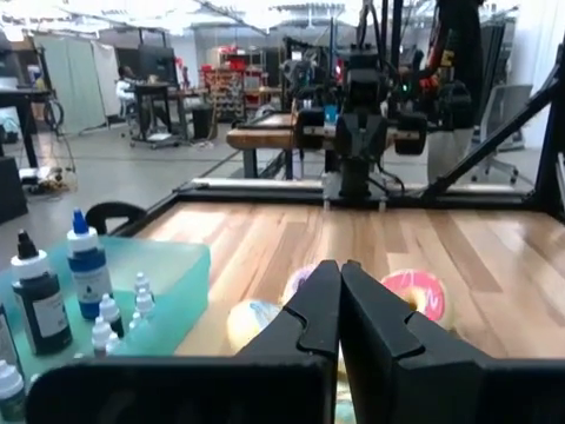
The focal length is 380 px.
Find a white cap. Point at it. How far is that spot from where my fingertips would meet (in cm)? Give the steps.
Where the fingertips would meet: pixel (344, 281), depth ≈ 11.0 cm
White cap: pixel (6, 376), depth ≈ 27.4 cm
Ahead = object depth − fingertip depth = 27.4 − 11.0 = 16.4 cm
Right of the fingertips ≈ -23.0 cm
Down from the fingertips ≈ 9.8 cm
Total distance = √(ahead² + right² + down²) = √(16.4² + (-23.0)² + 9.8²) = 29.9 cm
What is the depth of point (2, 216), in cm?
290.3
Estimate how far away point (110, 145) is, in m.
4.80
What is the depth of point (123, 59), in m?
4.70
